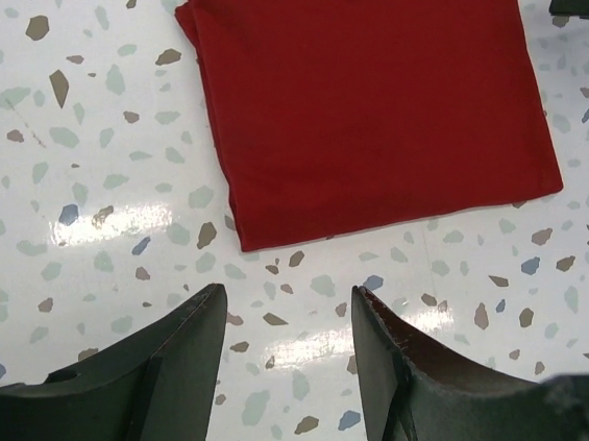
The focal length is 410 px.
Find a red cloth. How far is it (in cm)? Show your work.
Pixel: (373, 97)
Edge pixels: (209, 113), (528, 54)
Apparent size = sqrt((528 - 209)^2 + (113 - 54)^2) = 324 px
True size: about 24.6 cm
Depth = focal length * true size / apparent size = 410 * 24.6 / 324 = 31.1 cm
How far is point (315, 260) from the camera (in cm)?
30.6
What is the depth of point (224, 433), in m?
0.290
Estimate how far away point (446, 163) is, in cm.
29.5
